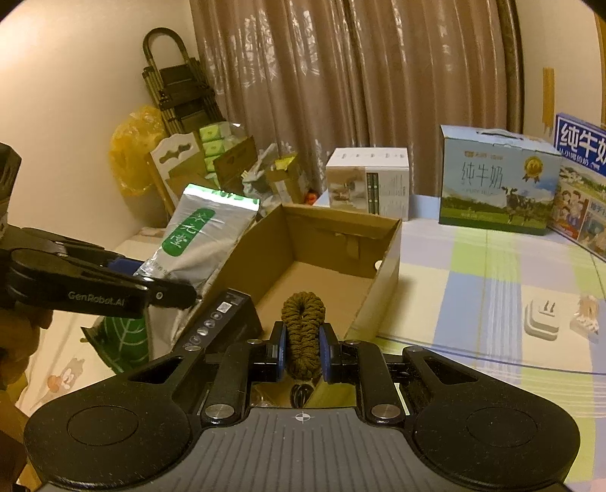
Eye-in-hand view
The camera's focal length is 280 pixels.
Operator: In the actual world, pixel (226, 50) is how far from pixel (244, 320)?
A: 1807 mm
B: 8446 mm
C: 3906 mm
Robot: A
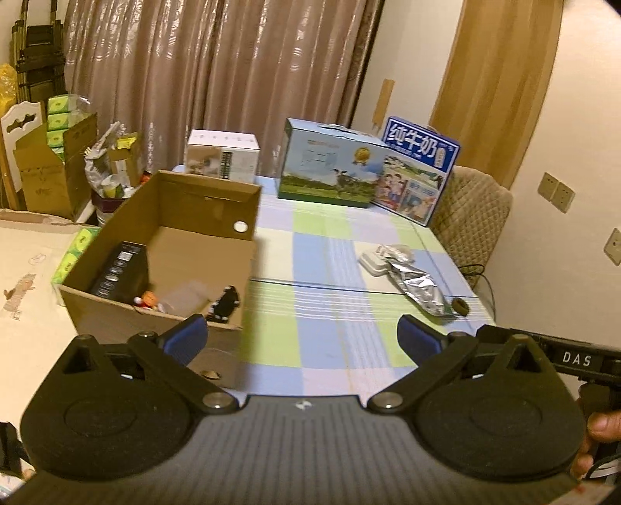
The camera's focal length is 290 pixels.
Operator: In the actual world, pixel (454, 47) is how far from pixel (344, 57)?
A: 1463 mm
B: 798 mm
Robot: B
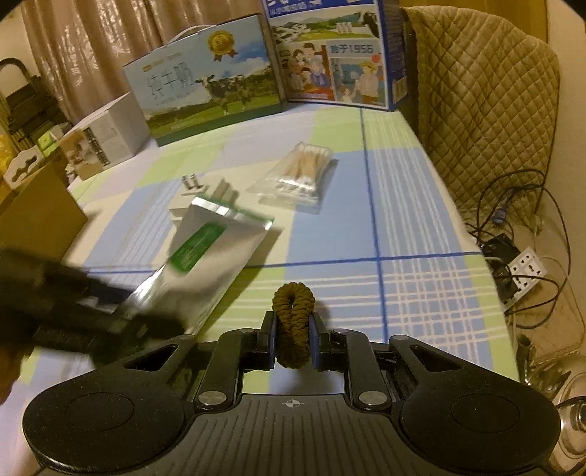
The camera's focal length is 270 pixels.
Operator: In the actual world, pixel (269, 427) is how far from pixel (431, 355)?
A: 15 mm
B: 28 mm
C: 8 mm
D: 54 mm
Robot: D
